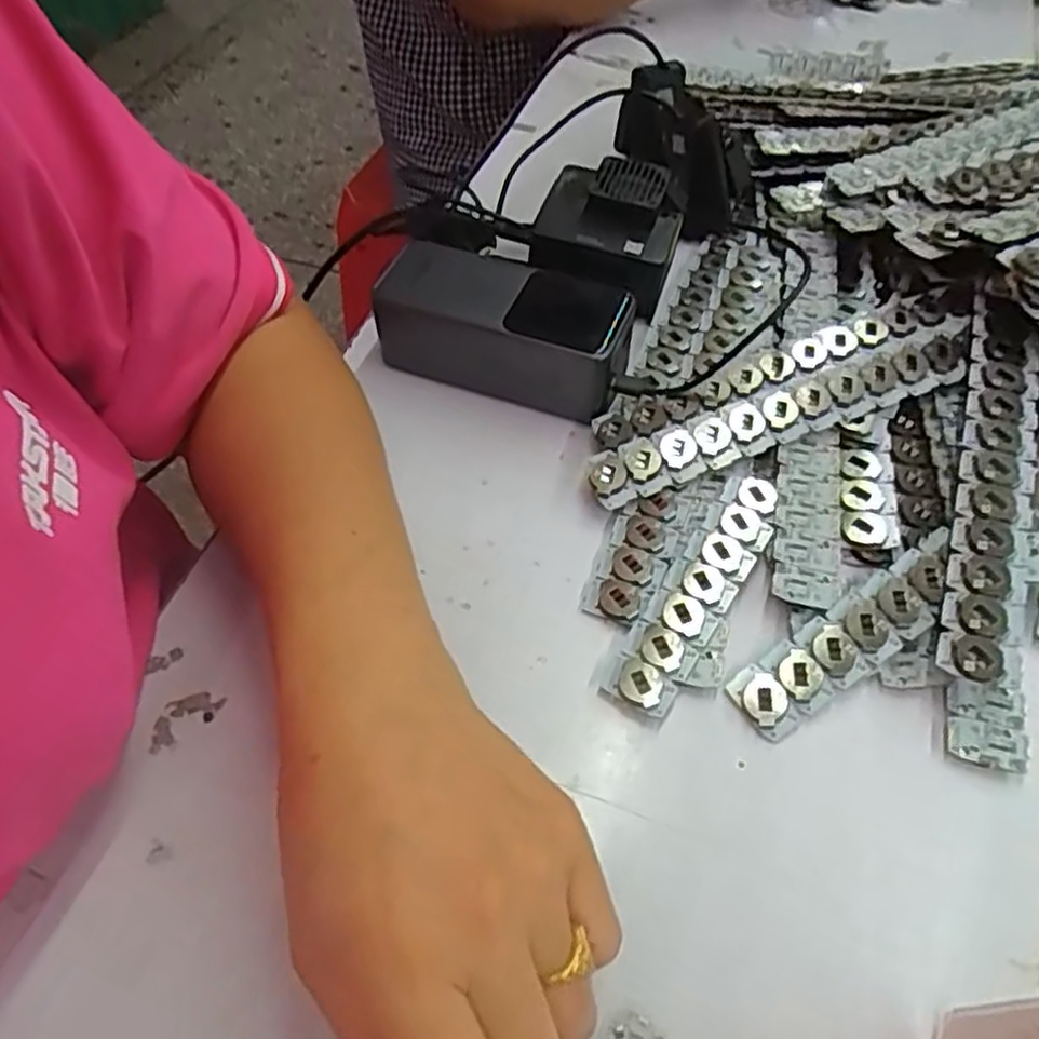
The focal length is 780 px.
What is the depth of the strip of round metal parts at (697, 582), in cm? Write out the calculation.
Edge pixels: (734, 473), (648, 718)
Physical span ≈ 11.3 cm
Span in the image = √((734 − 648)² + (718 − 473)²) = 260 px
Depth = focal length × physical span ÷ span in the image = 780 × 11.3 ÷ 260 = 33.9 cm
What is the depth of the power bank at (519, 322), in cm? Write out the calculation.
Edge pixels: (372, 291), (626, 364)
Physical span ≈ 13.8 cm
Span in the image = √((626 − 372)² + (364 − 291)²) = 264 px
Depth = focal length × physical span ÷ span in the image = 780 × 13.8 ÷ 264 = 40.8 cm
